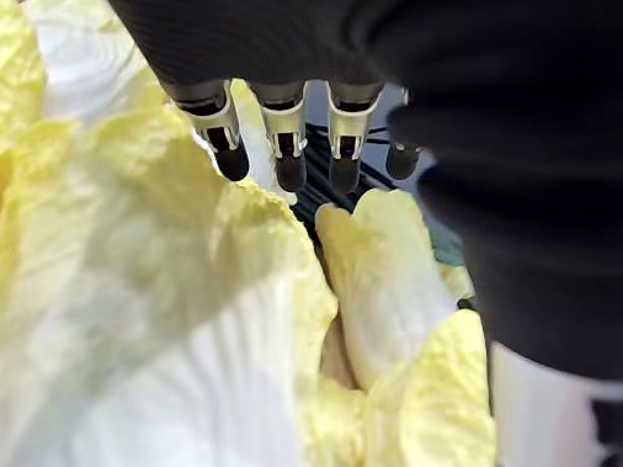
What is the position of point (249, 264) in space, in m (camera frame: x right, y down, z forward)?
(-0.029, 0.014, 0.170)

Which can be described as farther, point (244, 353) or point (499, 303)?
point (244, 353)

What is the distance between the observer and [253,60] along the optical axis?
83 millimetres

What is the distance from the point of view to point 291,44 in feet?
0.249

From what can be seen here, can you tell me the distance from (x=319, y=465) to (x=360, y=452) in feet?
0.064

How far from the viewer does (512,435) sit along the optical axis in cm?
7.1

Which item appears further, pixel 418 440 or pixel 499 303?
pixel 418 440

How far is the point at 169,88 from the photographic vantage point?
0.363ft

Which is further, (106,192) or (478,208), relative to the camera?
(106,192)

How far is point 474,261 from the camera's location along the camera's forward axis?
0.064 m

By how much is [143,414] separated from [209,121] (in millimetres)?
115

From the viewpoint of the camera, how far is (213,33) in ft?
0.250

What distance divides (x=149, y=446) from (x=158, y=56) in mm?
132

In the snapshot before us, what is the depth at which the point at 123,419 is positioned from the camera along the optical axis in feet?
0.457

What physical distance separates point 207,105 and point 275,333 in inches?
3.65

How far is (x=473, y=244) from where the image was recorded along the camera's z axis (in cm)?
6.2

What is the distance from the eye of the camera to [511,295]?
0.062 m

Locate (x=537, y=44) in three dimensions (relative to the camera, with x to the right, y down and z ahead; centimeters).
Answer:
(2.7, -2.2, 4.6)

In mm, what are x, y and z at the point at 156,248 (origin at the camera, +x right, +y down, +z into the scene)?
(-71, 7, 168)

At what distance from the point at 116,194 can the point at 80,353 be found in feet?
0.231
